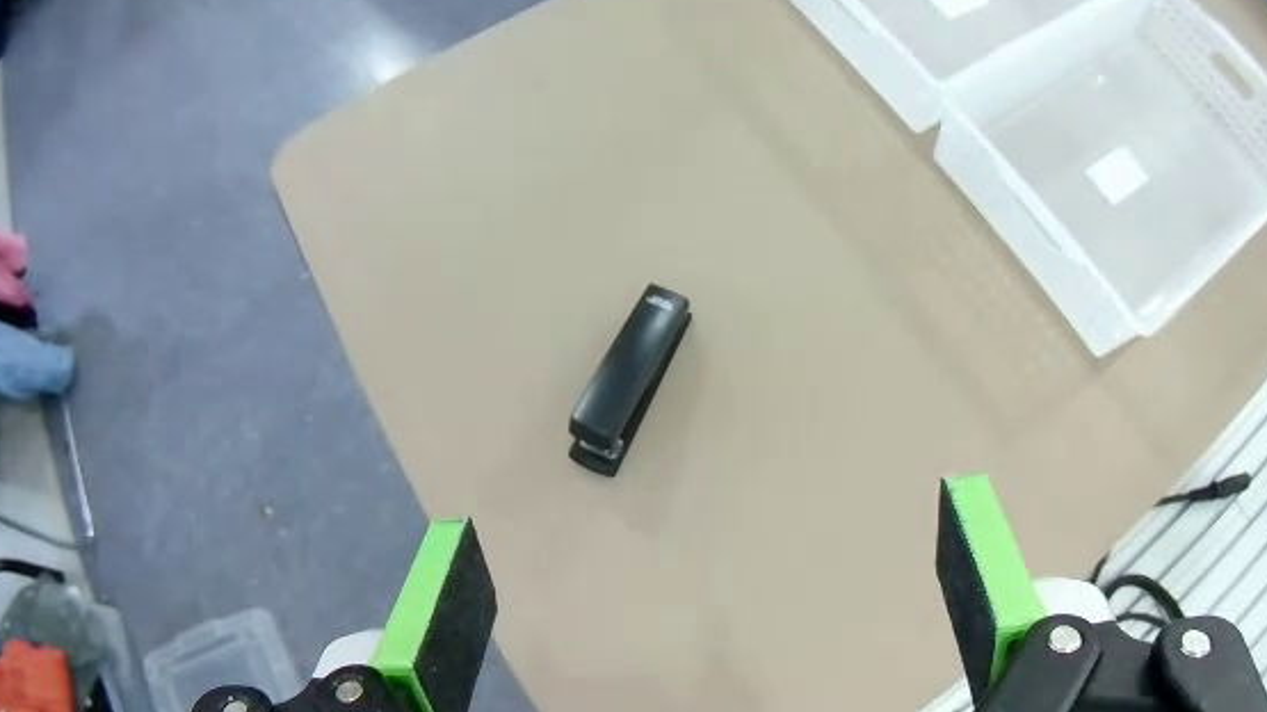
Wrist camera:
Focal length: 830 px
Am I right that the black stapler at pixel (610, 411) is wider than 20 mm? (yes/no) yes
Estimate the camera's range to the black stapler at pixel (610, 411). 471 mm.
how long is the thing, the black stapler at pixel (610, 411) close to 119 mm
